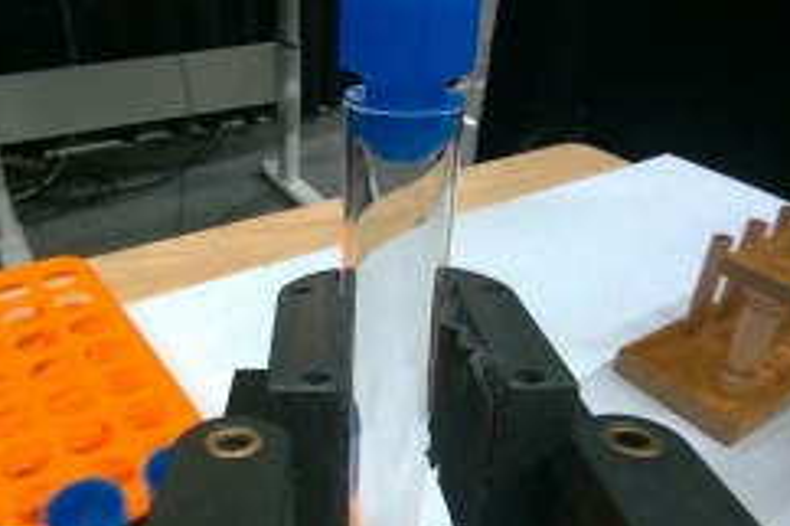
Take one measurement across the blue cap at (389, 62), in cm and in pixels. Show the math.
True size ≈ 1.3 cm
Endpoints: (341, 62), (474, 62)
Size in pixels = 474 − 341 = 133 px
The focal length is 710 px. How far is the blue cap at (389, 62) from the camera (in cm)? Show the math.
Depth = focal length × true size ÷ size in pixels = 710 × 1.3 ÷ 133 = 6.9 cm
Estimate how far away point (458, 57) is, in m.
0.067
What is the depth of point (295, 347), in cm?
8.8
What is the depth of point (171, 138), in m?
2.263
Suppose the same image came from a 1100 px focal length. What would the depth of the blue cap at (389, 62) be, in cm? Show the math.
Depth = focal length × true size ÷ size in pixels = 1100 × 1.3 ÷ 133 = 10.8 cm
